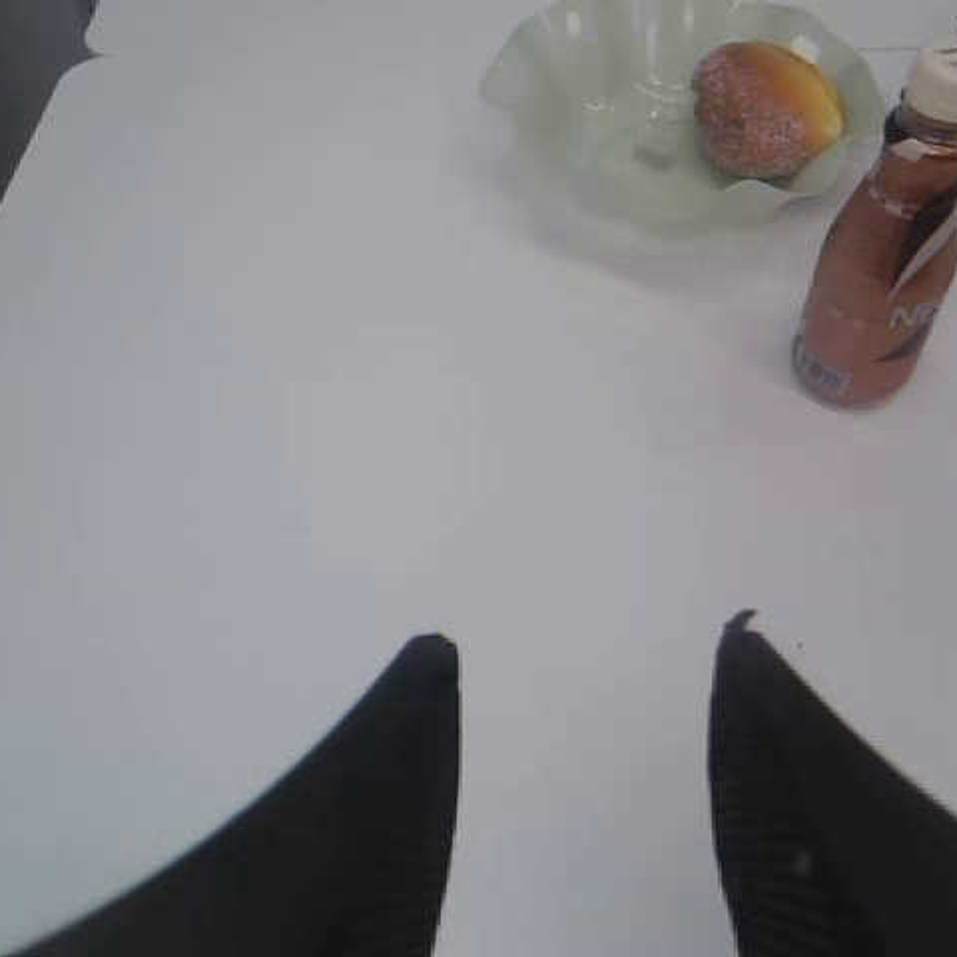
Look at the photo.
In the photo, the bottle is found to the right of the gripper.
